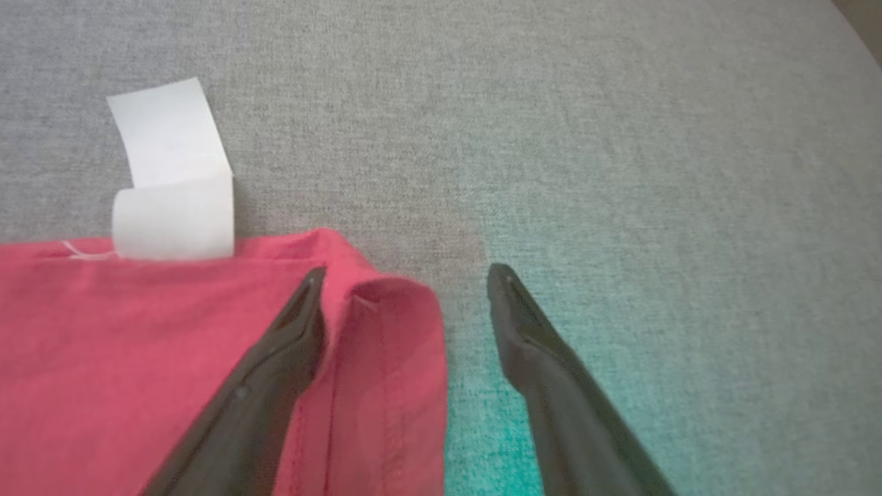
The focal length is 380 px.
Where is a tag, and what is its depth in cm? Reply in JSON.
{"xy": [173, 192], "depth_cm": 10.0}
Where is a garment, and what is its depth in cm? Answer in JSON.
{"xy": [61, 341], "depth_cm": 8.7}
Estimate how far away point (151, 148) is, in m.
0.108
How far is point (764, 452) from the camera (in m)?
0.110
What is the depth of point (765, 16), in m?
0.185
